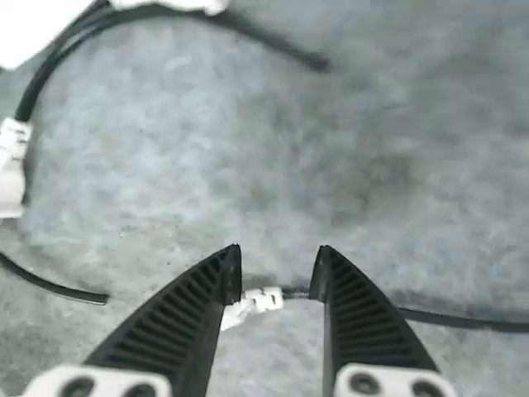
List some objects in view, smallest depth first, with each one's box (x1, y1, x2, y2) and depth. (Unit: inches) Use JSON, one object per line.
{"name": "black cable", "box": [14, 5, 329, 122], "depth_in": 5.1}
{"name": "white paper", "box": [0, 0, 93, 69], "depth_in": 5.3}
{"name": "black cable", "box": [282, 286, 529, 333], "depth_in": 5.8}
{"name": "black cable", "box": [0, 252, 109, 305], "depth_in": 6.3}

